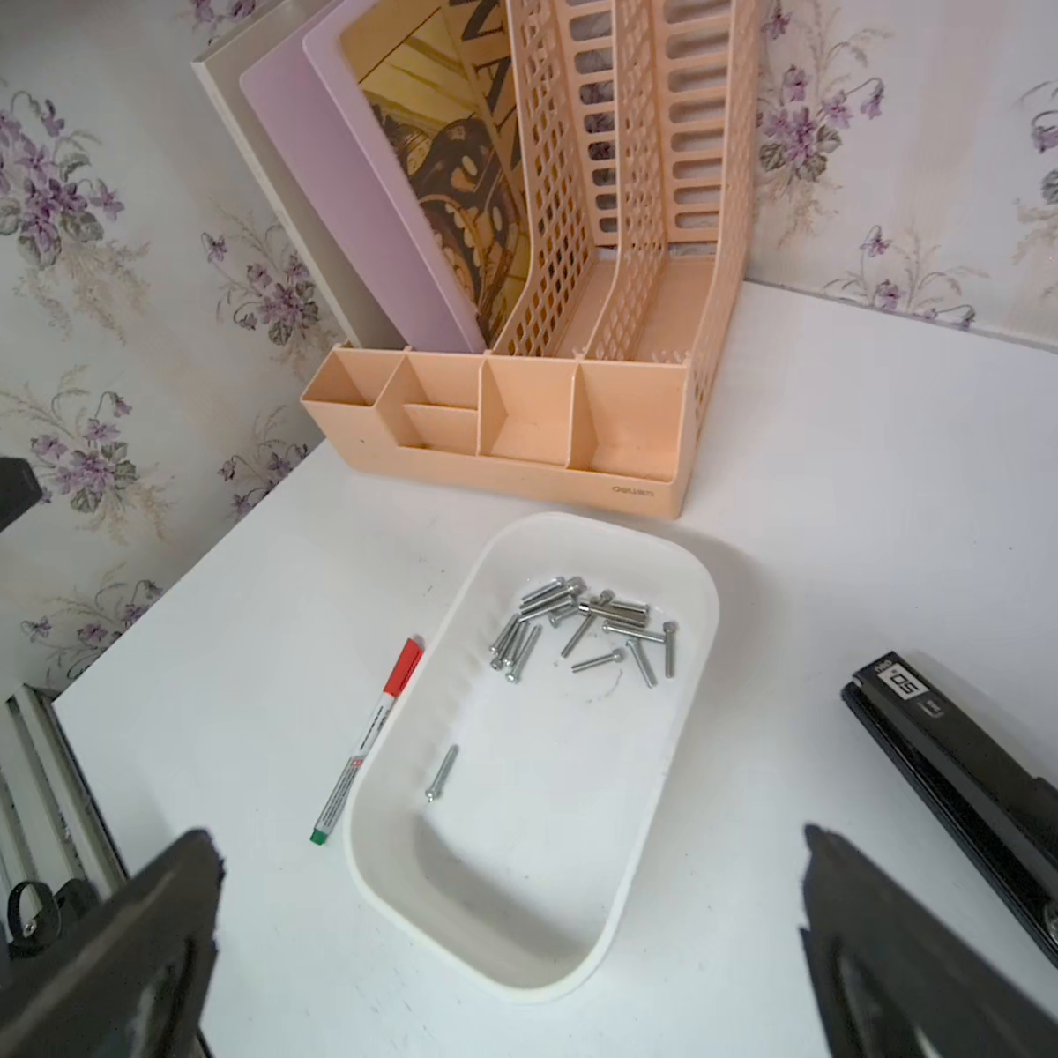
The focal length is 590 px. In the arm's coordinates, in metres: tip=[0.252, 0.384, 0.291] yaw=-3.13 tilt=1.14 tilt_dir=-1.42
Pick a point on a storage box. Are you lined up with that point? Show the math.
Storage box: at (548, 852)
Spot straight below the gripper: (647, 975)
Gap right in the image ~ -0.050 m
Gap up in the image ~ 0.057 m
Image right, in the arm's axes = (cos(yaw), sin(yaw)) = (cos(-3.13), sin(-3.13)) = (-1.000, -0.012)
Image up, in the arm's axes = (-sin(yaw), cos(yaw)) = (0.012, -1.000)
Move = gap right * image right + gap up * image up = -0.050 * (-1.000, -0.012) + 0.057 * (0.012, -1.000) = (0.051, -0.056) m
Goal = tip + move = (0.252, 0.384) + (0.051, -0.056) = (0.303, 0.328) m
Distance to move = sqrt(0.051**2 + (-0.056)**2) = 0.076 m
Lined up (within 0.02 m)? 0.076 >= 0.02, so no
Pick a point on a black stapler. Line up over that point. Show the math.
Black stapler: at (1002, 816)
Spot straight below the gripper: (647, 975)
Gap right in the image ~ 0.169 m
Gap up in the image ~ 0.051 m
Image right, in the arm's axes = (cos(yaw), sin(yaw)) = (cos(-3.13), sin(-3.13)) = (-1.000, -0.012)
Image up, in the arm's axes = (-sin(yaw), cos(yaw)) = (0.012, -1.000)
Move = gap right * image right + gap up * image up = 0.169 * (-1.000, -0.012) + 0.051 * (0.012, -1.000) = (-0.168, -0.053) m
Goal = tip + move = (0.252, 0.384) + (-0.168, -0.053) = (0.084, 0.331) m
Distance to move = sqrt((-0.168)**2 + (-0.053)**2) = 0.176 m
Already lined up (within 0.02 m)? 0.176 >= 0.02, so no
